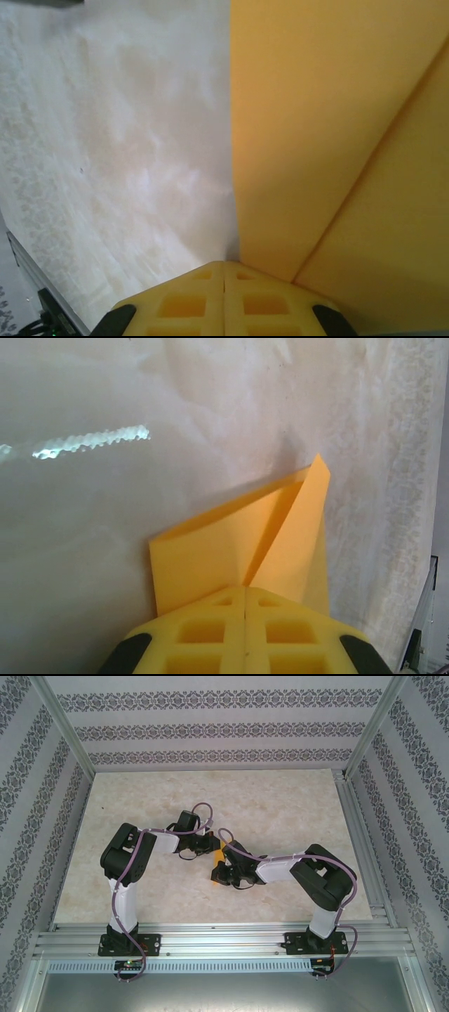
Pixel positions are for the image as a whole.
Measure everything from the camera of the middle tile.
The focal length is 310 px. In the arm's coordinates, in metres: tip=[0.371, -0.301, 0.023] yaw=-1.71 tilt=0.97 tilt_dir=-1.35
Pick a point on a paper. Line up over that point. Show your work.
Paper: pixel (225, 549)
Spot straight below the gripper: (226, 594)
Gap right in the picture ≈ -0.004 m
Gap up in the picture ≈ 0.018 m
Picture right, in the arm's axes = (cos(yaw), sin(yaw)) = (cos(-1.71), sin(-1.71)) = (-0.139, -0.990)
Picture up, in the arm's axes = (-sin(yaw), cos(yaw)) = (0.990, -0.139)
Move = gap right × picture right + gap up × picture up = -0.004 × (-0.139, -0.990) + 0.018 × (0.990, -0.139) = (0.018, 0.001) m
Goal = tip + move = (0.371, -0.301) + (0.018, 0.001) = (0.389, -0.300) m
Length of the move = √(0.018² + 0.001²) = 0.018 m
Lined up before moving (within 0.02 m)? 0.018 < 0.02, so yes
